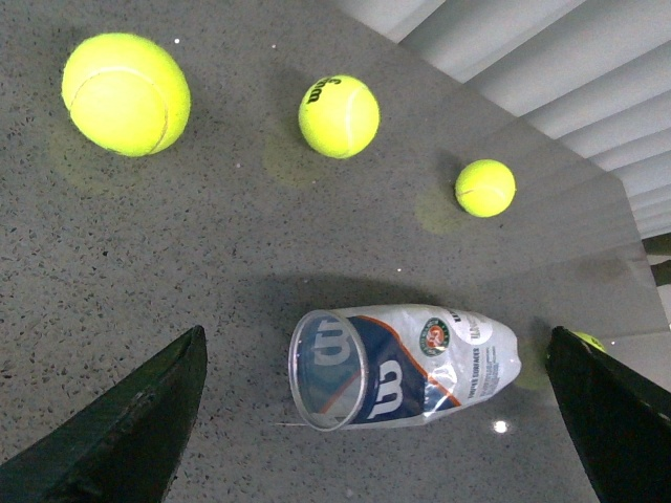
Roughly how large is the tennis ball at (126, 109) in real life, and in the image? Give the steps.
True size ≈ 6.4 cm
Edges: (126, 34), (126, 154)
Apparent size = 154 - 34 = 120 px
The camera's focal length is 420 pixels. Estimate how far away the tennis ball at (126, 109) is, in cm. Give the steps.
Depth = focal length × true size / apparent size = 420 × 6.4 / 120 = 22.4 cm
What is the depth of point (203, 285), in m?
0.275
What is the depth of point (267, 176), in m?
0.337
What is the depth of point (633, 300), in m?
0.881
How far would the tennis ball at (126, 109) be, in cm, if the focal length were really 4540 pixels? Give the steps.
Depth = focal length × true size / apparent size = 4540 × 6.4 / 120 = 242.1 cm
